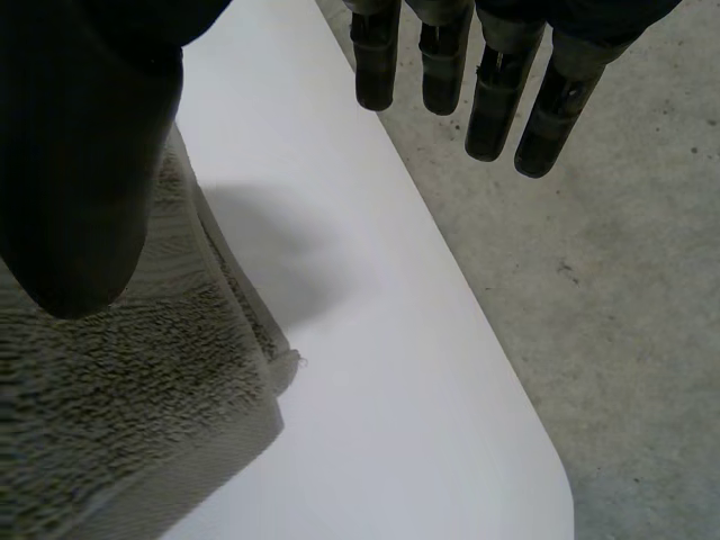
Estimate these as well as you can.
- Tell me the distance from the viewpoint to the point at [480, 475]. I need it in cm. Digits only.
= 32.9
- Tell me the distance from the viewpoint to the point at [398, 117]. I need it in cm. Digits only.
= 54.5
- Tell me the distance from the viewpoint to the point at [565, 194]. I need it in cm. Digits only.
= 48.2
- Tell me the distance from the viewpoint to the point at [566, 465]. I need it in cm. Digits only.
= 53.0
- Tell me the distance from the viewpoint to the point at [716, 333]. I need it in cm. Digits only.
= 44.5
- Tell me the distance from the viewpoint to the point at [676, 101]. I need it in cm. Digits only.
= 42.6
